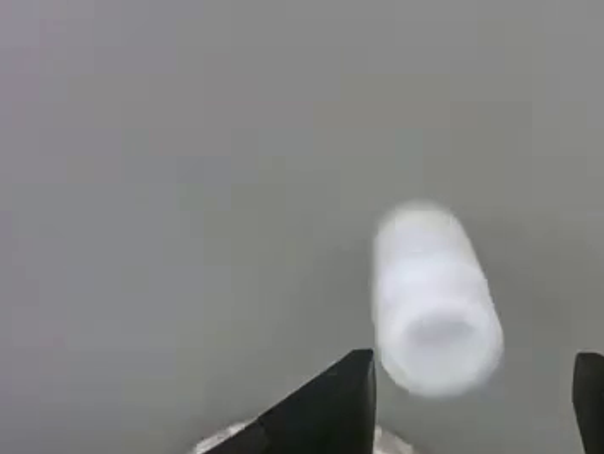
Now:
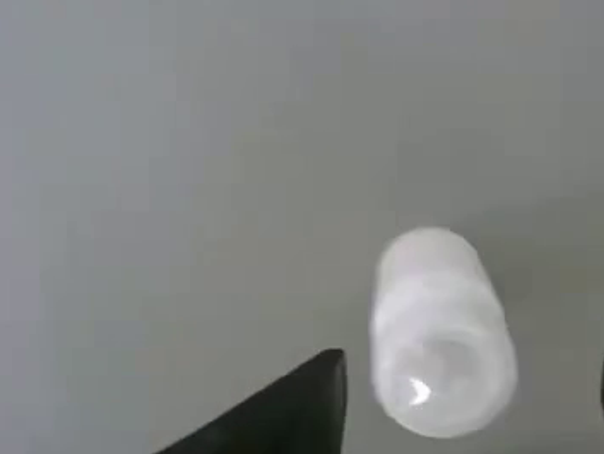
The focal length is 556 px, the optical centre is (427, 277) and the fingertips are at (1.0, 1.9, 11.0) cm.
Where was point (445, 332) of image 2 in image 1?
[453, 315]
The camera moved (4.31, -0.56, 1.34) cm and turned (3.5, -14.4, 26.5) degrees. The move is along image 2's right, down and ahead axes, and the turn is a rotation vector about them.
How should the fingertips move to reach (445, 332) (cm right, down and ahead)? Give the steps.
In image 1: (453, 315)
Lens distortion: small
With the camera's turn undone = (453, 315) rotated by (-3.5, 14.4, -26.5) degrees = (617, 301)
Shift in x = 617 - 445 = 172 px
Pixels from centre = 617 - 427 = 190 px
Depth = (focal length * move right - pixels from centre * move ahead) / shift = (556 * 4.31 - 190 * 1.34) / 172 = (2396.36 - 254.6) / 172 = 2141.76 / 172 = 12.5 cm
Right of the camera = (x - centre x) * depth / focal length = (445 - 427) * 12.5 / 556 = 0.4 cm
Down from the camera = (y - centre y) * depth / focal length = (332 - 277) * 12.5 / 556 = 1.2 cm
Offset = (right, down, depth) - fingertips = (0.4, 1.2, 12.5) - (1.0, 1.9, 11.0) = (-0.6, -0.7, 1.5) cm
Is that point where the fingertips would close? no
